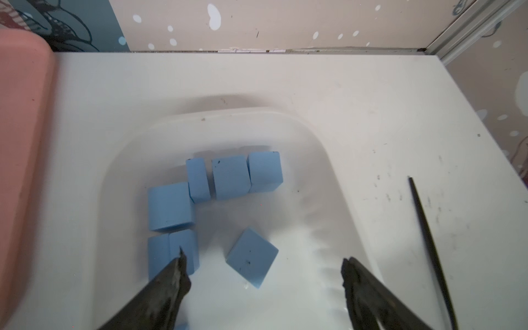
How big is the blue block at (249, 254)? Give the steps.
Real size: about 3.1 cm
Endpoints: (235, 244), (268, 269)
Apparent size = sqrt((268 - 235)^2 + (269 - 244)^2) = 41 px
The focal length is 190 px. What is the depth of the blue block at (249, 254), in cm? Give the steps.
Depth = focal length * real size / apparent size = 190 * 3.1 / 41 = 14.4 cm
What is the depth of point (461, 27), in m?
0.347
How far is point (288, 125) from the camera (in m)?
0.162
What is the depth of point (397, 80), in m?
0.311
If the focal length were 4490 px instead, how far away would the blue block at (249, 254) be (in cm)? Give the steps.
Depth = focal length * real size / apparent size = 4490 * 3.1 / 41 = 339.5 cm
